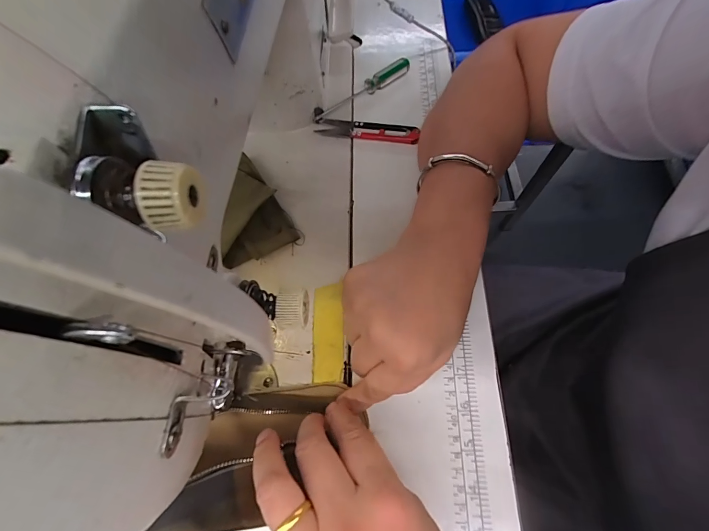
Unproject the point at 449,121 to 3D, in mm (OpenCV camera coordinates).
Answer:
(82, -125, 293)

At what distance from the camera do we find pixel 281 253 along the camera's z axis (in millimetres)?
299

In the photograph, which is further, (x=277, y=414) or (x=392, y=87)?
(x=392, y=87)

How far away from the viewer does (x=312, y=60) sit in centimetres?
31.4

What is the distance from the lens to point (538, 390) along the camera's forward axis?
0.380 meters

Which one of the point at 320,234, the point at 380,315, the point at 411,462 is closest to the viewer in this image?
the point at 380,315

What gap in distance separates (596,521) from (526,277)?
0.889 ft

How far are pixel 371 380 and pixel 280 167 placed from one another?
229 mm

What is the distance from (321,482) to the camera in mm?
166

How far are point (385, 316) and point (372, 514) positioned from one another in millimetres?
96

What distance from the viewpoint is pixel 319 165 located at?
342 mm

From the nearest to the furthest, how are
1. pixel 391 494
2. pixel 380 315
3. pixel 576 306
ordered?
1. pixel 391 494
2. pixel 380 315
3. pixel 576 306

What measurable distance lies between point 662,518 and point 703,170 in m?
0.227

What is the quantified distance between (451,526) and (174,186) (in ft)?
0.861

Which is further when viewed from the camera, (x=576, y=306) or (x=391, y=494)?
(x=576, y=306)

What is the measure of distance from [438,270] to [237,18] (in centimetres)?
16.7

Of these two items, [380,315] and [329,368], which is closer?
[380,315]

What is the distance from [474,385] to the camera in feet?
0.834

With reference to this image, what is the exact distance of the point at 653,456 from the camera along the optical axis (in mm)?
235

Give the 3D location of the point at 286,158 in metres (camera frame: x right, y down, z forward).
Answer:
(-0.069, -0.110, 0.345)

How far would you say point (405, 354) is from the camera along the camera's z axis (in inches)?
7.60

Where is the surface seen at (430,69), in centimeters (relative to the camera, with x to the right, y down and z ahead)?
(8.7, -22.4, 38.7)

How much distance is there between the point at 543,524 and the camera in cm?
32.4
